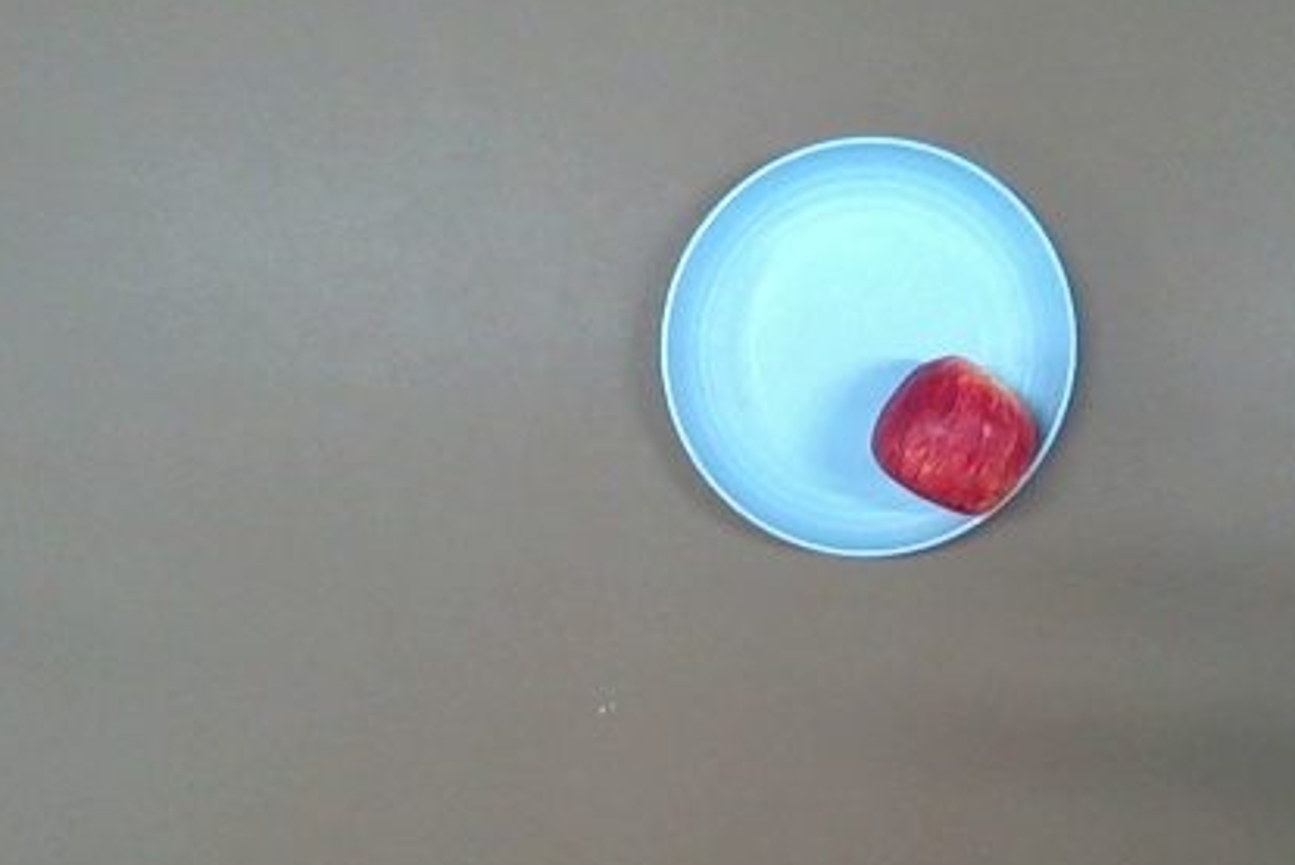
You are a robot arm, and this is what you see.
the apple at (956, 432) z distance from camera: 0.558 metres
the apple at (956, 432) measured width: 0.071 metres
the apple at (956, 432) ↔ the blue plate at (784, 345) distance: 0.101 metres
viewer distance to the blue plate at (784, 345): 0.599 metres
